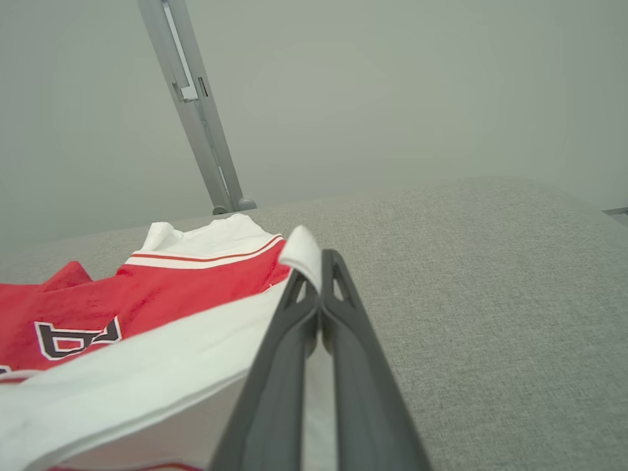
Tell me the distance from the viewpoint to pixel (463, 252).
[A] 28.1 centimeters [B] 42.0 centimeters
[A] 28.1 centimeters
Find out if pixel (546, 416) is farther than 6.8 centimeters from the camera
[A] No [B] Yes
[B] Yes
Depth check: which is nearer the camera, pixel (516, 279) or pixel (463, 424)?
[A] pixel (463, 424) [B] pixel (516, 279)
[A] pixel (463, 424)
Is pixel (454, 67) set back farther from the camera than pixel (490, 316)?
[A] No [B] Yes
[B] Yes
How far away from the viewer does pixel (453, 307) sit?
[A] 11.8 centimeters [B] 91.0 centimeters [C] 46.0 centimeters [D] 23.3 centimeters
[D] 23.3 centimeters
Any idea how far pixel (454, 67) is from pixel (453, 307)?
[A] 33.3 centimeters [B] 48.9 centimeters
[B] 48.9 centimeters
